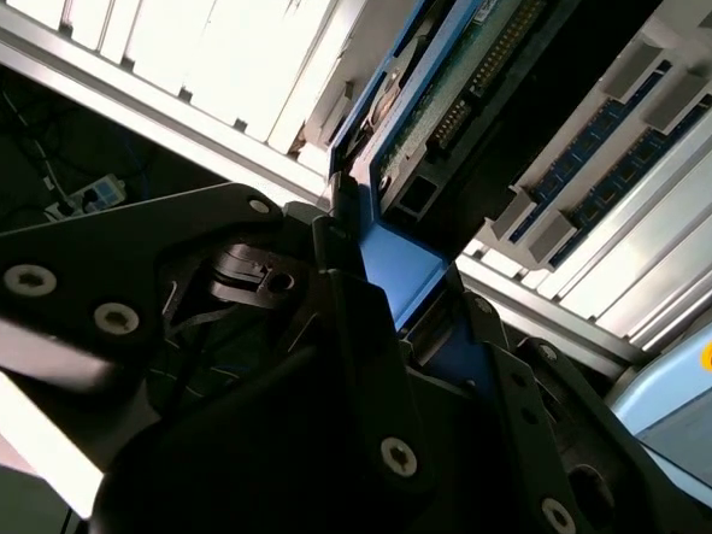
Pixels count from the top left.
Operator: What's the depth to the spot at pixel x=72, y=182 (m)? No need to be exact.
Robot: The spot at pixel x=72, y=182 sits about 1.20 m away.
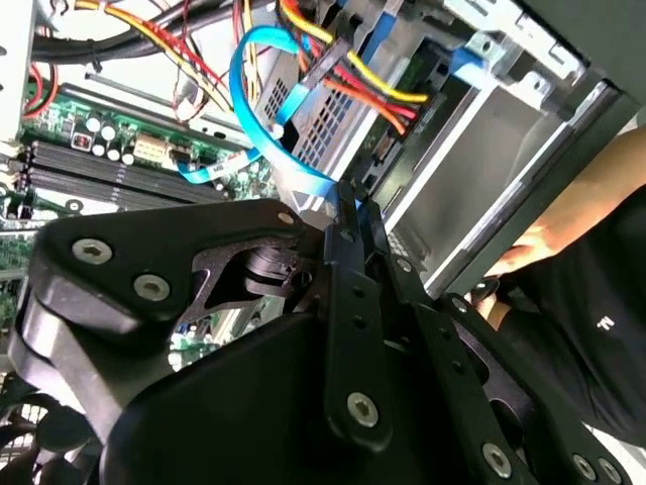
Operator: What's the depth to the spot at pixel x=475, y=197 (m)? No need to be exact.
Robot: The spot at pixel x=475, y=197 sits about 0.23 m away.
